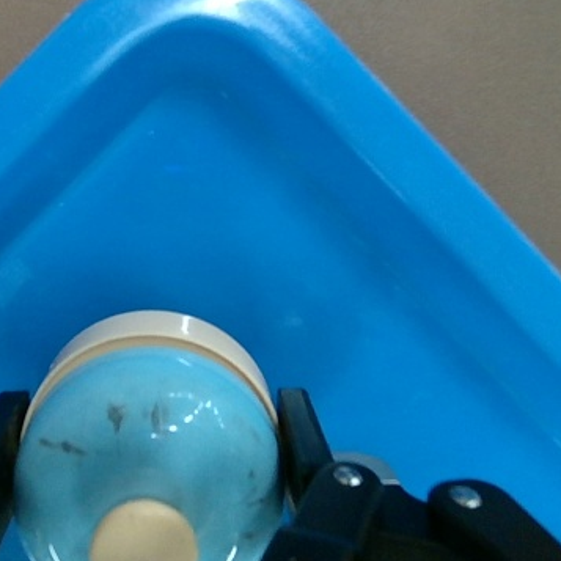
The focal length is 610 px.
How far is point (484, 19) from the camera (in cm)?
16.2
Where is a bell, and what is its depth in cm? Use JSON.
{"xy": [150, 396], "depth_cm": 11.8}
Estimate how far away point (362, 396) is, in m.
0.166
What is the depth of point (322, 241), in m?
0.163
